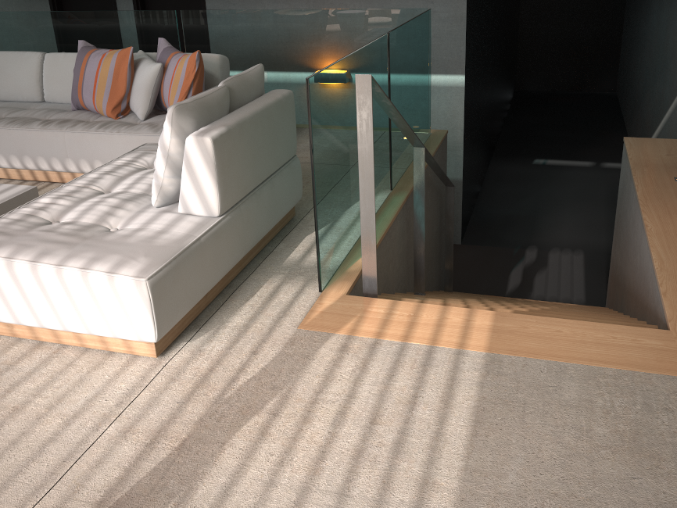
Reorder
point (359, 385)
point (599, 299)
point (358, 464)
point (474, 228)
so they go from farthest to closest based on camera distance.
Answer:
point (474, 228) → point (599, 299) → point (359, 385) → point (358, 464)

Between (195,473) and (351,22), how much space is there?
13.4ft

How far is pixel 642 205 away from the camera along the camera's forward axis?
3943 mm

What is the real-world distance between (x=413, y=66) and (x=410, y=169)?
2.33 feet

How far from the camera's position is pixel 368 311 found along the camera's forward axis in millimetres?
2997

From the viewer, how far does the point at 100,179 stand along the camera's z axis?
351 centimetres

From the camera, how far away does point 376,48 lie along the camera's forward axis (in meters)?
3.69

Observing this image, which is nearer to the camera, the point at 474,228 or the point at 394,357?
the point at 394,357

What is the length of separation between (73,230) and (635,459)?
7.45 feet

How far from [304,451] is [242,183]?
4.60 ft

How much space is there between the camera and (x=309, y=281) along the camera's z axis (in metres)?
3.27

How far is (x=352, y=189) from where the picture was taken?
3.50 meters

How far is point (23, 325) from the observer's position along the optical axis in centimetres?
287

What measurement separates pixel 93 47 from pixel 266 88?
4.75 feet

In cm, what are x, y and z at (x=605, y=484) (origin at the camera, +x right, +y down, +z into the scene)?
(78, 67, 203)

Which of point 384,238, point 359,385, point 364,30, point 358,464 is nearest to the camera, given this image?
point 358,464

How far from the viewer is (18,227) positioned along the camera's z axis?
2.97 meters

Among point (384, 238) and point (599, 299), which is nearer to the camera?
point (384, 238)

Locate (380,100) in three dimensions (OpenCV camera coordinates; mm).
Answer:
(192, -703, 3123)

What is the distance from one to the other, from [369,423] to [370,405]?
10 cm

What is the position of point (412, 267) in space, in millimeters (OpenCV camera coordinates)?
(497, 90, 4641)

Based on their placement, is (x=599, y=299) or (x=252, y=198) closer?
(x=252, y=198)

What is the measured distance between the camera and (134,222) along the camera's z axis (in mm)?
3020
